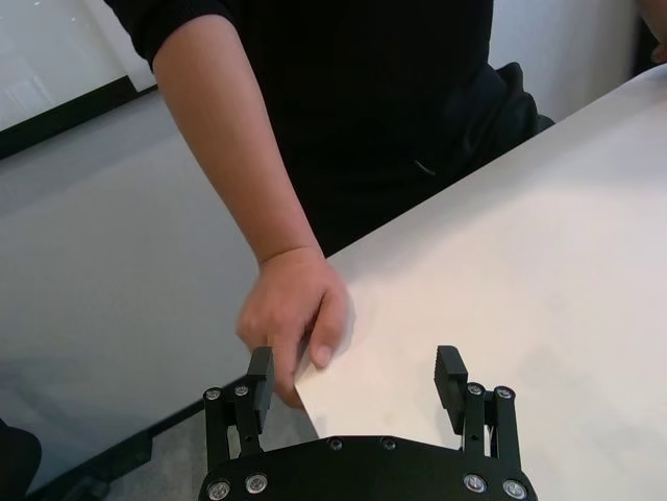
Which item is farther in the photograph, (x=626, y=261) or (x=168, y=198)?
(x=168, y=198)

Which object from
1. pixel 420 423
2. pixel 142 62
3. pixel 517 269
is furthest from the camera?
pixel 142 62

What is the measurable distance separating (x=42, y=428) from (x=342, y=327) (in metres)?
1.767

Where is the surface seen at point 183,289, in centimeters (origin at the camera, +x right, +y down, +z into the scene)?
(-51.6, 14.0, 144.0)

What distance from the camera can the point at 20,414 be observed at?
1.493 m

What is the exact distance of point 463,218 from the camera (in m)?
0.402

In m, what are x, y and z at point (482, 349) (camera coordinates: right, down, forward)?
(0.093, 0.060, 0.248)

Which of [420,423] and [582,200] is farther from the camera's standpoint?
[582,200]

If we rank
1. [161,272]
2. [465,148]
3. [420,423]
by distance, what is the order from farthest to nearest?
[161,272], [465,148], [420,423]

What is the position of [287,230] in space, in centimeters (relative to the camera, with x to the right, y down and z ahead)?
(-3.8, -1.7, 36.4)

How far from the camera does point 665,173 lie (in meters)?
0.340

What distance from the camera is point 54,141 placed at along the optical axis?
3.773ft

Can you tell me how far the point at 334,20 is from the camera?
0.462 metres

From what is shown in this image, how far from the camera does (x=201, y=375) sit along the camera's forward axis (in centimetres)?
162.0

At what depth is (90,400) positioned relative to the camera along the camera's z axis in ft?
5.060

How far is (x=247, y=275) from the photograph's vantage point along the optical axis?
4.844ft

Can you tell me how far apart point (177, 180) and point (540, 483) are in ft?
4.184

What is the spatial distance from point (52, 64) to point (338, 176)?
37.10 inches

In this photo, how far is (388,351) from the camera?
0.301 meters

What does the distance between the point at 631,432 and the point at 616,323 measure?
0.209ft

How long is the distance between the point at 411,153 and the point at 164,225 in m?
0.993

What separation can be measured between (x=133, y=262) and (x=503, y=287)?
1307 millimetres

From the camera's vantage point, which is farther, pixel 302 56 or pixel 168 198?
pixel 168 198
